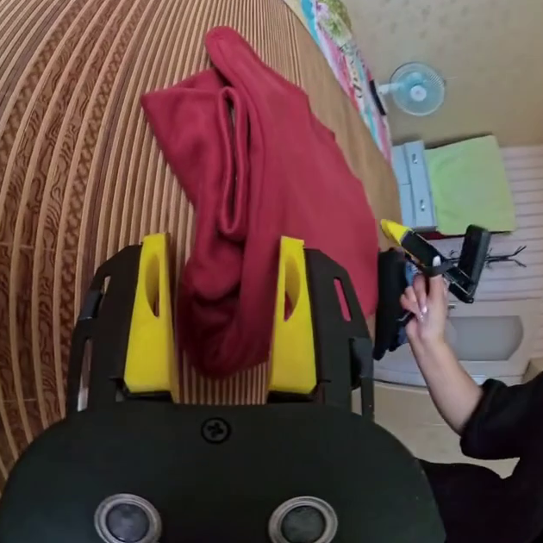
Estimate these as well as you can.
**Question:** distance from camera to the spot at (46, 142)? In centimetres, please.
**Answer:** About 7.7 centimeters from the camera.

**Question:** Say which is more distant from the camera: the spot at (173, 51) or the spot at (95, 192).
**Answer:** The spot at (173, 51) is the more distant one.

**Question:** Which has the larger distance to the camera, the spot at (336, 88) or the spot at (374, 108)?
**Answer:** That's the spot at (374, 108).

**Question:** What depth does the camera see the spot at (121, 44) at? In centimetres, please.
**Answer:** Approximately 9.8 centimeters.

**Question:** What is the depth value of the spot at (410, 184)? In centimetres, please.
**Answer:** Close to 193.0 centimeters.

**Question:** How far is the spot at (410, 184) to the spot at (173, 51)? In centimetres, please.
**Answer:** Estimated: 230.8 centimeters.

